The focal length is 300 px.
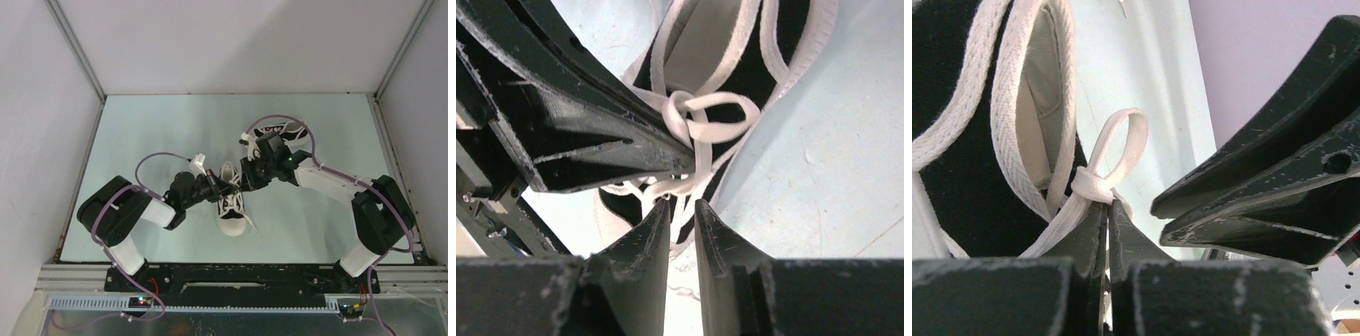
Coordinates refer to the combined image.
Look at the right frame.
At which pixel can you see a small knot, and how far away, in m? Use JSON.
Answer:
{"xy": [1093, 187], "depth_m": 0.116}

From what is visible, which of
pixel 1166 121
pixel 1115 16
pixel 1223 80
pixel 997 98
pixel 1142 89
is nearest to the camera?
pixel 997 98

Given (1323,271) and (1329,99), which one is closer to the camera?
(1329,99)

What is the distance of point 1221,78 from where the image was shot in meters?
0.687

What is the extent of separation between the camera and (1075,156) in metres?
0.135

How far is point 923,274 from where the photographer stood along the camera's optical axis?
0.102 feet

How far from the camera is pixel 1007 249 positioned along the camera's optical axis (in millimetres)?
103

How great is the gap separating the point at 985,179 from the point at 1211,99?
675mm

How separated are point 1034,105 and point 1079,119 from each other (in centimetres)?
10.8

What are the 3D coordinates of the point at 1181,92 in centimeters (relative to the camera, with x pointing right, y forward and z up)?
(7.4, 49.8, 12.3)

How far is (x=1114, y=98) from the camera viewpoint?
300mm

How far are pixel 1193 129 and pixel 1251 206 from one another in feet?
1.348

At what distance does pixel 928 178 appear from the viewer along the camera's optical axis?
93 mm

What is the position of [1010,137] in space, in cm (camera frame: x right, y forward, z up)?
(-3.9, 9.1, 1.0)

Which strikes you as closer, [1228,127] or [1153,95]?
[1153,95]

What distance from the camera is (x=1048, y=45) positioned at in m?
0.113

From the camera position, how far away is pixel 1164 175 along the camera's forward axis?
1.294ft
